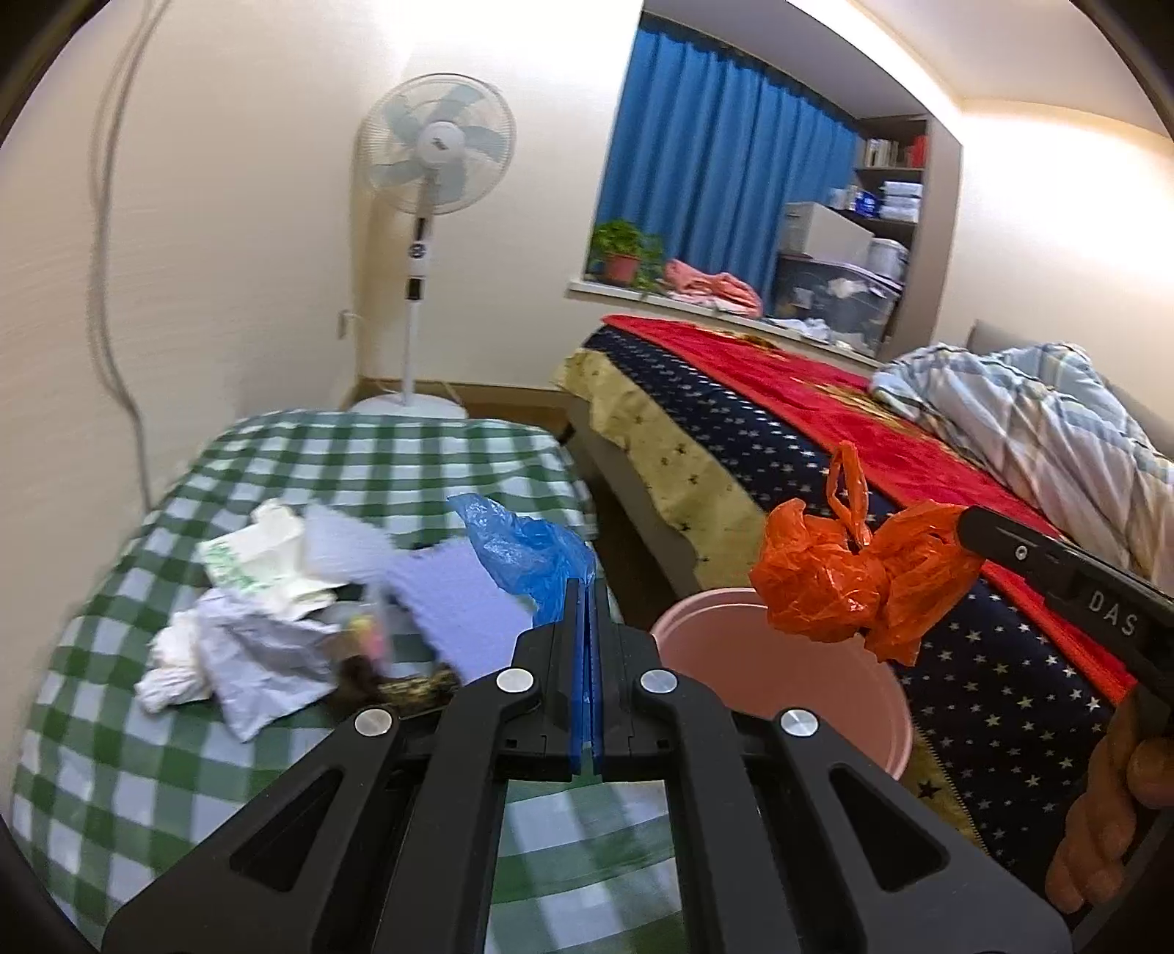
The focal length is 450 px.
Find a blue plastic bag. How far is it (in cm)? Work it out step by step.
Position in the image: (532, 558)
Endpoints: (489, 572), (545, 521)
Size in the image = √((545 - 489)² + (572 - 521)²) = 76 px
Actual size ≈ 2.7 cm
Distance = focal length × actual size / size in the image = 450 × 2.7 / 76 = 16.0 cm
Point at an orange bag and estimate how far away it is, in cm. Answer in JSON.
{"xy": [825, 584], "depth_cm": 17.4}
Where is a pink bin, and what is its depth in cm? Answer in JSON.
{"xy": [715, 637], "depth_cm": 41.1}
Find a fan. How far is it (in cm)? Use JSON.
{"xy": [438, 140], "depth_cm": 88.0}
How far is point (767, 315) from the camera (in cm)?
243.0
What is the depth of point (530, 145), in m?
1.24
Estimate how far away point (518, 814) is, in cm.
18.5
